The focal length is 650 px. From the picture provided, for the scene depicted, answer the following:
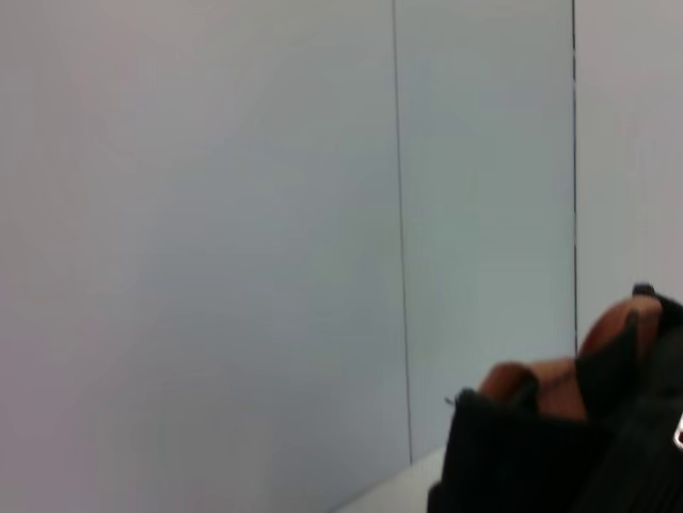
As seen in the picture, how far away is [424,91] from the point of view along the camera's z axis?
61.1 centimetres

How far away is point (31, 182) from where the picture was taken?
374 mm

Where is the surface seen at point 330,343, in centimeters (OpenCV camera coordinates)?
(-0.3, 7.1, 54.8)

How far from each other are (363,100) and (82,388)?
1.043 feet

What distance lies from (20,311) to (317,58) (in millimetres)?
288

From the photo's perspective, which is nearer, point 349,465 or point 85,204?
point 85,204

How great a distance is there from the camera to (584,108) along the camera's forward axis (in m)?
0.819

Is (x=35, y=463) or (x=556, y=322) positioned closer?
(x=35, y=463)

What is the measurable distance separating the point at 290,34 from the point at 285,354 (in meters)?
0.246

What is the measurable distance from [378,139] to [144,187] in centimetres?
22.7

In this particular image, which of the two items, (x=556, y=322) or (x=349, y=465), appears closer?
(x=349, y=465)

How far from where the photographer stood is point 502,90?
703mm

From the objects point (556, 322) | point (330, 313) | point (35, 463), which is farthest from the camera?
point (556, 322)

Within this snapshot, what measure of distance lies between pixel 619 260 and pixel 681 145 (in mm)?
154

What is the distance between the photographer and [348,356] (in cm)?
56.4

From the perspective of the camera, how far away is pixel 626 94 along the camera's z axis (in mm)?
790

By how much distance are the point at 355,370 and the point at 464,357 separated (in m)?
0.169

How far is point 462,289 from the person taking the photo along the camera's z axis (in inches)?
26.85

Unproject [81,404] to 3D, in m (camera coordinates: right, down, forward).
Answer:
(-0.155, 0.089, 0.403)

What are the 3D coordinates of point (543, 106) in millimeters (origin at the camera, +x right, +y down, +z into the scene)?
(245, -179, 767)

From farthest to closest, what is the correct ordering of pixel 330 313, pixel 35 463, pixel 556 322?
pixel 556 322 > pixel 330 313 > pixel 35 463

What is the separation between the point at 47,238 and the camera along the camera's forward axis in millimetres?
381

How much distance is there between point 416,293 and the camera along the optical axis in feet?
2.062
